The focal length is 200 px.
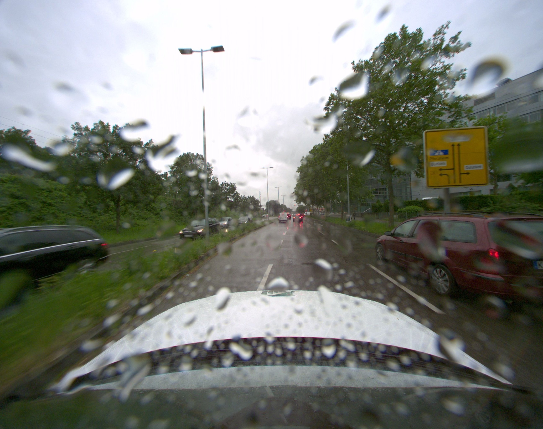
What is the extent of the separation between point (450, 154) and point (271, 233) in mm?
11926

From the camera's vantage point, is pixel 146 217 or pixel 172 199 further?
pixel 172 199

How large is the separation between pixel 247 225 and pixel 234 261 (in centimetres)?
1254

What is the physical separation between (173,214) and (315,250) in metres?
35.1

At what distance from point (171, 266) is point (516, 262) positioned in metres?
6.27

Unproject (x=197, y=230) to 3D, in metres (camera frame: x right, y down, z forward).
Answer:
(-5.42, 1.15, 14.09)

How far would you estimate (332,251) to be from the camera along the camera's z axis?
8.25m

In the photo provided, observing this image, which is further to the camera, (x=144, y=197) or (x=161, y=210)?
(x=161, y=210)

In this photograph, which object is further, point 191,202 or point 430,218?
point 191,202

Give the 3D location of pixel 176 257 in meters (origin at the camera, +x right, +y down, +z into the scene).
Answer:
(-2.61, 1.15, 5.40)

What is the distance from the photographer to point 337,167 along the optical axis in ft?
55.1

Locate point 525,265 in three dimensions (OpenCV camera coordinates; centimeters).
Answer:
(304, 63, 247)

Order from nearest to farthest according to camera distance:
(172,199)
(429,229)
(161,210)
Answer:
(429,229) → (161,210) → (172,199)

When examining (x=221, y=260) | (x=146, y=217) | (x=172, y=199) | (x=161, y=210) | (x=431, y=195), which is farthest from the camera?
(x=431, y=195)

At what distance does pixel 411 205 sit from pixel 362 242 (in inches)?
1110

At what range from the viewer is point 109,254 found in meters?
5.98

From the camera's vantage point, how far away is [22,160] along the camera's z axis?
116 ft

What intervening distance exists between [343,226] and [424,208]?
14.5 meters

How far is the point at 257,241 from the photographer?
11.5 metres

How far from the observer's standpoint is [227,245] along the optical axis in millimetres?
10412

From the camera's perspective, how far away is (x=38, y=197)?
19.4 metres

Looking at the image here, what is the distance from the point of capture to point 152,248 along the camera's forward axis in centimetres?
698

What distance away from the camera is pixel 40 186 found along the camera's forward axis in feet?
69.4
